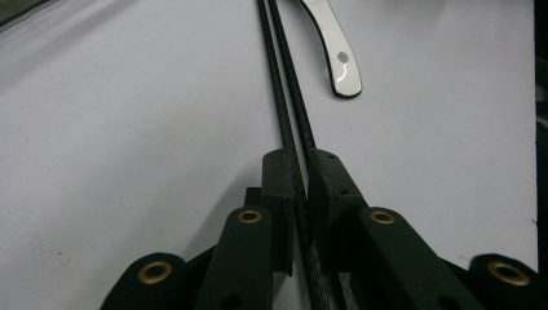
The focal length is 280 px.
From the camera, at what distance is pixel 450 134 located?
14.8cm

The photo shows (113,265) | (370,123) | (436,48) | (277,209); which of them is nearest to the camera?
(277,209)

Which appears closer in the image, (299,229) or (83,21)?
(299,229)

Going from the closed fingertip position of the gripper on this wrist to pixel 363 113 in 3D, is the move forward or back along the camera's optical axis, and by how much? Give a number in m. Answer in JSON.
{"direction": "forward", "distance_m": 0.032}

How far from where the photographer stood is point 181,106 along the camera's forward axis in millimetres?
130

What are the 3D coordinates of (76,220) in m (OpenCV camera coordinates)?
(-0.071, 0.024, 0.100)

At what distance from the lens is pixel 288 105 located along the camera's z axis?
0.14 meters

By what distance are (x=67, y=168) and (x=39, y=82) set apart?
0.05 metres

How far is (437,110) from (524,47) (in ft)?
0.36

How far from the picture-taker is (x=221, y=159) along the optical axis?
121 millimetres

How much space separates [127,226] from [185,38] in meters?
0.10

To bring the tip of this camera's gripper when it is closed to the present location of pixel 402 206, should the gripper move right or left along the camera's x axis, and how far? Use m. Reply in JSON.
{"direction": "right", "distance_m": 0.047}

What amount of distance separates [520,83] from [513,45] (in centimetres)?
3.8

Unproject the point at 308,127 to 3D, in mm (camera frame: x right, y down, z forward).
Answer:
(16, -13, 133)

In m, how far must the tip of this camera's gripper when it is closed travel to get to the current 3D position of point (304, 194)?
0.02

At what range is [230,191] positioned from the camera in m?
0.11

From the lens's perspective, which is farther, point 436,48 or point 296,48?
point 436,48

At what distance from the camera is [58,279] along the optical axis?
91 mm

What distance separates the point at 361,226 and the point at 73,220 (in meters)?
0.10

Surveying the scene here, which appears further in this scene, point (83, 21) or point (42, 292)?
point (83, 21)

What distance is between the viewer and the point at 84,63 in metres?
0.13

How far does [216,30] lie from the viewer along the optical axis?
0.517 ft

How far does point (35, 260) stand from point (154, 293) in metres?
0.07

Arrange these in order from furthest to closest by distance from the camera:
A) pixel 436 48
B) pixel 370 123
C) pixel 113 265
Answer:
pixel 436 48, pixel 370 123, pixel 113 265

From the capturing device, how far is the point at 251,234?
63mm

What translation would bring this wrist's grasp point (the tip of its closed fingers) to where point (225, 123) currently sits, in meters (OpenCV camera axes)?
(-0.032, -0.022, 0.016)

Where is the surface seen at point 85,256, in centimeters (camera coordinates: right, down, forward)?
(-6.4, 3.5, 9.5)
